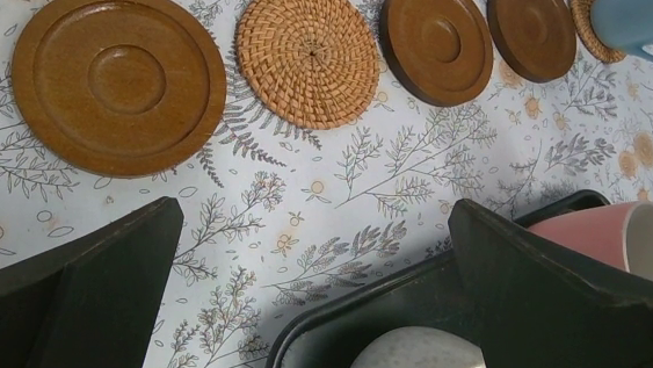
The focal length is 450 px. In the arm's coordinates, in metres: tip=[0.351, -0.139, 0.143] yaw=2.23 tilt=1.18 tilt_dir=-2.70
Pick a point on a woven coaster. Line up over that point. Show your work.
Woven coaster: pixel (305, 42)
Where the gripper would land: (214, 231)
Offset right in the picture: about 0.052 m
Offset up in the picture: about 0.129 m
Picture right, in the arm's axes = (cos(yaw), sin(yaw)) = (cos(2.23), sin(2.23)) = (-0.612, 0.790)
Picture up, in the arm's axes = (-sin(yaw), cos(yaw)) = (-0.790, -0.612)
Move = offset right * picture right + offset up * picture up = 0.052 * (-0.612, 0.790) + 0.129 * (-0.790, -0.612) = (-0.134, -0.038) m
Goal = tip + move = (0.351, -0.139) + (-0.134, -0.038) = (0.217, -0.177) m
Distance to move = sqrt((-0.134)^2 + (-0.038)^2) = 0.139 m
Lined up before moving (within 0.02 m)? 0.139 >= 0.02, so no
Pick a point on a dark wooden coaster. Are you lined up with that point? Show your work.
Dark wooden coaster: pixel (436, 45)
Where the gripper would land: (214, 231)
Offset right in the picture: about 0.166 m
Offset up in the picture: about 0.152 m
Picture right, in the arm's axes = (cos(yaw), sin(yaw)) = (cos(2.23), sin(2.23)) = (-0.612, 0.790)
Picture up, in the arm's axes = (-sin(yaw), cos(yaw)) = (-0.790, -0.612)
Move = offset right * picture right + offset up * picture up = 0.166 * (-0.612, 0.790) + 0.152 * (-0.790, -0.612) = (-0.222, 0.038) m
Goal = tip + move = (0.351, -0.139) + (-0.222, 0.038) = (0.129, -0.101) m
Distance to move = sqrt((-0.222)^2 + 0.038^2) = 0.225 m
Lined up (within 0.02 m)? 0.225 >= 0.02, so no
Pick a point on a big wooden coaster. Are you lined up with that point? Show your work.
Big wooden coaster: pixel (120, 85)
Where the gripper would land: (214, 231)
Offset right in the picture: about -0.059 m
Offset up in the picture: about 0.077 m
Picture right, in the arm's axes = (cos(yaw), sin(yaw)) = (cos(2.23), sin(2.23)) = (-0.612, 0.790)
Picture up, in the arm's axes = (-sin(yaw), cos(yaw)) = (-0.790, -0.612)
Move = offset right * picture right + offset up * picture up = -0.059 * (-0.612, 0.790) + 0.077 * (-0.790, -0.612) = (-0.025, -0.094) m
Goal = tip + move = (0.351, -0.139) + (-0.025, -0.094) = (0.326, -0.233) m
Distance to move = sqrt((-0.025)^2 + (-0.094)^2) = 0.097 m
Lined up (within 0.02 m)? 0.097 >= 0.02, so no
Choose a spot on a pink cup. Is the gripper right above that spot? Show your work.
Pink cup: pixel (596, 228)
Where the gripper would land: (214, 231)
Offset right in the picture: about 0.211 m
Offset up in the picture: about 0.003 m
Picture right, in the arm's axes = (cos(yaw), sin(yaw)) = (cos(2.23), sin(2.23)) = (-0.612, 0.790)
Picture up, in the arm's axes = (-sin(yaw), cos(yaw)) = (-0.790, -0.612)
Move = offset right * picture right + offset up * picture up = 0.211 * (-0.612, 0.790) + 0.003 * (-0.790, -0.612) = (-0.132, 0.165) m
Goal = tip + move = (0.351, -0.139) + (-0.132, 0.165) = (0.219, 0.026) m
Distance to move = sqrt((-0.132)^2 + 0.165^2) = 0.211 m
Lined up (within 0.02 m)? 0.211 >= 0.02, so no
